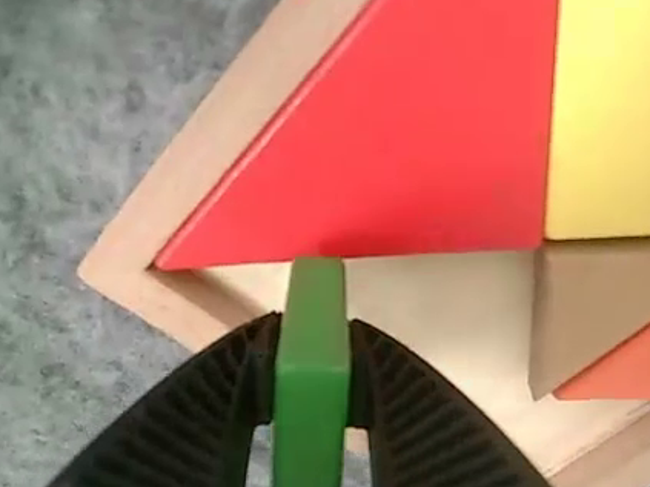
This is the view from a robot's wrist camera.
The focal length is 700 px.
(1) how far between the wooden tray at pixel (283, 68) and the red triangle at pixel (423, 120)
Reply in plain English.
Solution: Between the wooden tray at pixel (283, 68) and the red triangle at pixel (423, 120), the distance is 2.5 cm.
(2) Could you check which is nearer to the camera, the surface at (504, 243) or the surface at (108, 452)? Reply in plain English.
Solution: From the camera's viewpoint, the closer of the surface at (504, 243) and the surface at (108, 452) is the surface at (108, 452).
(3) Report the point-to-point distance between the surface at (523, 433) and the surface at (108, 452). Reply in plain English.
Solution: In the real scene, the surface at (523, 433) and the surface at (108, 452) are separated by 9.8 cm, point to point.
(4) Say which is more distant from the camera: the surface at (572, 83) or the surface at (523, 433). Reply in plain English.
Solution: Ranking the surface at (572, 83) and the surface at (523, 433) by depth, the farther comes out as the surface at (523, 433).
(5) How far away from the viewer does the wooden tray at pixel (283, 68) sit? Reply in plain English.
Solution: The camera sees the wooden tray at pixel (283, 68) at a depth of 11.3 cm.
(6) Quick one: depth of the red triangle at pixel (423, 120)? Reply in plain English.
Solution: From the viewpoint of this photo, the red triangle at pixel (423, 120) is 11.6 cm away.
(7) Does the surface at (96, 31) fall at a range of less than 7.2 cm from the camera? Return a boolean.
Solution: false
